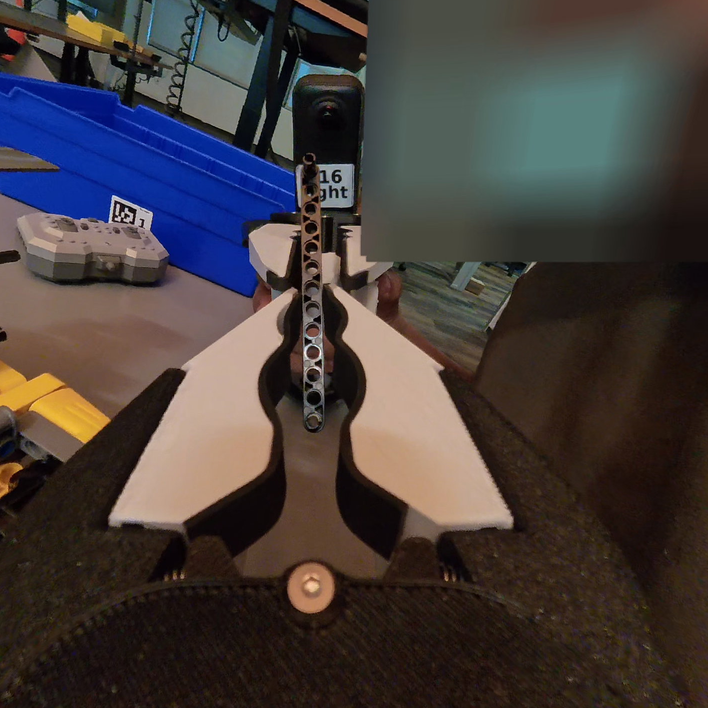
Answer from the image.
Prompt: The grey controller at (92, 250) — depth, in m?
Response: Approximately 0.287 m.

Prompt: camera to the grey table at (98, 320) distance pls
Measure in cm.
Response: About 27.3 cm from the camera.

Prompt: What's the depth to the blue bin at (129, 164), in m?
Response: Somewhere near 0.331 m.

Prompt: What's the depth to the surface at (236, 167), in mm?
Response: Maybe 513 mm.

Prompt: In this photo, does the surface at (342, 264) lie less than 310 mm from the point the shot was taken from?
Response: yes

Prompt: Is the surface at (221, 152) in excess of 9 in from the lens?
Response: yes

